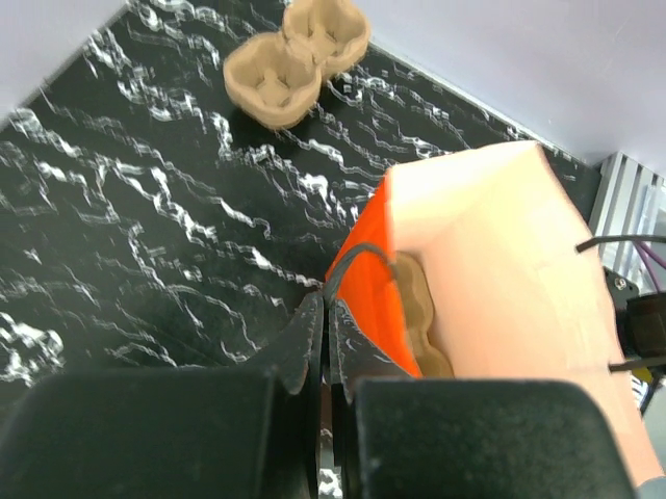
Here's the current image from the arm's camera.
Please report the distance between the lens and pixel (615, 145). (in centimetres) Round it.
In camera coordinates, pixel (615, 145) has a depth of 65 cm.

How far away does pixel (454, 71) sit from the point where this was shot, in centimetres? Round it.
The camera is separated from pixel (454, 71) by 63 cm.

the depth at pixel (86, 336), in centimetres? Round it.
Pixel (86, 336) lies at roughly 43 cm from the camera.

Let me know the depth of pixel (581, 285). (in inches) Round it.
From where the picture was taken, pixel (581, 285) is about 10 in away.

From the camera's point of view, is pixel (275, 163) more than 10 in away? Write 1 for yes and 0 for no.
1

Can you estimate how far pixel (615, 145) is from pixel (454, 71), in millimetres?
The Euclidean distance from pixel (454, 71) to pixel (615, 145) measures 289 mm.

